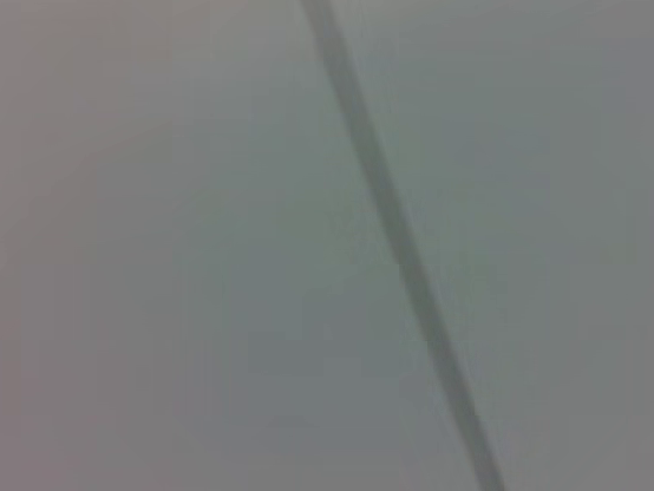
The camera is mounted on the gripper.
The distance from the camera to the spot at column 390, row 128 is 11.9 in.
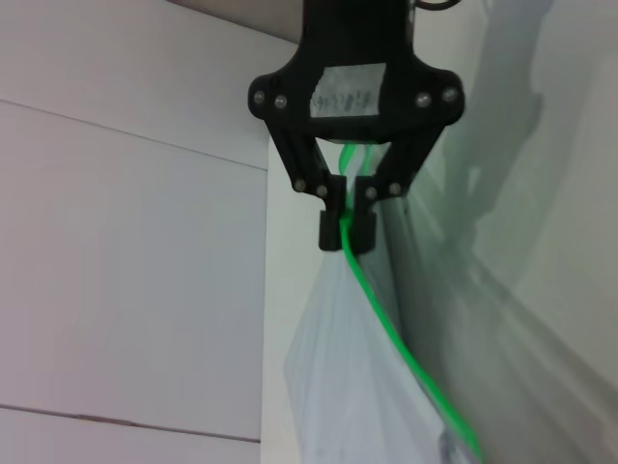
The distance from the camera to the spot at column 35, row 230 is 25.3 in.
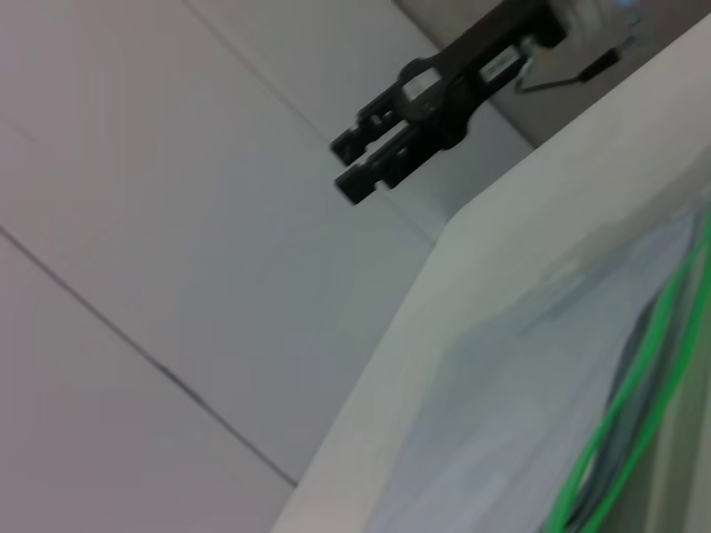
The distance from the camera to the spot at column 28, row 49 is 27.8 in.
